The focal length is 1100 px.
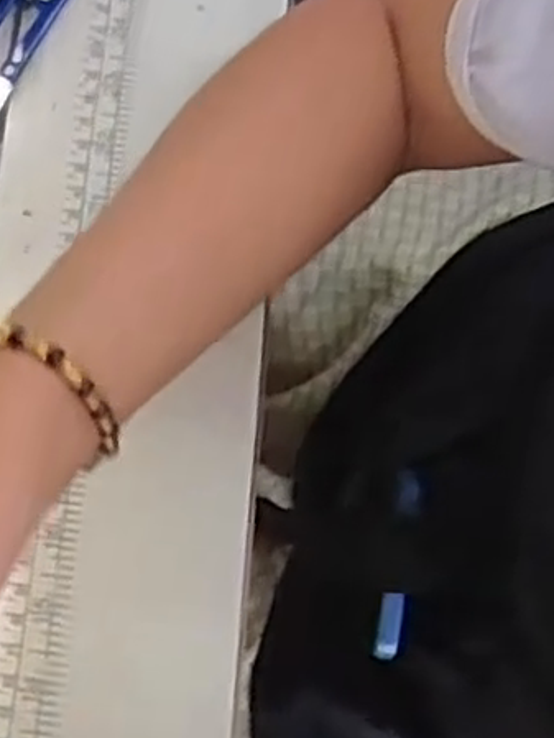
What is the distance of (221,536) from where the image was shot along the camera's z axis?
1.287 ft

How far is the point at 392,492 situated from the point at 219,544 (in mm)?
131

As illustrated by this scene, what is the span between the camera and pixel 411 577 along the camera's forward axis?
0.466m

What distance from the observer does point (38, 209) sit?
1.364 feet

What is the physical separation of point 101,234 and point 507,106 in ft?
0.402

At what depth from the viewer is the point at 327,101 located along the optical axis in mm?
327

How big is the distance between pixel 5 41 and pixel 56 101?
31 mm

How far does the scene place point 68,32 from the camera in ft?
1.402

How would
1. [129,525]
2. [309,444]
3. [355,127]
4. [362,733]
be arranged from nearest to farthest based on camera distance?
[355,127]
[129,525]
[362,733]
[309,444]

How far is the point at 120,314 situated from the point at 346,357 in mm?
320

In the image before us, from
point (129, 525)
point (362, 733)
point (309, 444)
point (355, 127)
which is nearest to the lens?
point (355, 127)

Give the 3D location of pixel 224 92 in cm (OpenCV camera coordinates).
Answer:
(-1.6, -8.5, 33.4)

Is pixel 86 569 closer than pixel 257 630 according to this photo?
Yes

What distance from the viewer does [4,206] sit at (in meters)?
0.412

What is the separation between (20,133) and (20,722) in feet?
0.704

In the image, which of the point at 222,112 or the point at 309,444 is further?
the point at 309,444

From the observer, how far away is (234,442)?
388mm

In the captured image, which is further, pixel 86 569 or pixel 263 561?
pixel 263 561

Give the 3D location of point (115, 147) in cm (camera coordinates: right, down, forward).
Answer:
(-6.3, -8.7, 42.6)

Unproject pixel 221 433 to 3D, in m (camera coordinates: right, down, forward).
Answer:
(-0.020, 0.022, 0.387)

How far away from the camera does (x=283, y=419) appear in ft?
2.125

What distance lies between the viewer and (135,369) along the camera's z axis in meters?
0.309

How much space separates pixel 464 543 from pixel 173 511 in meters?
0.126
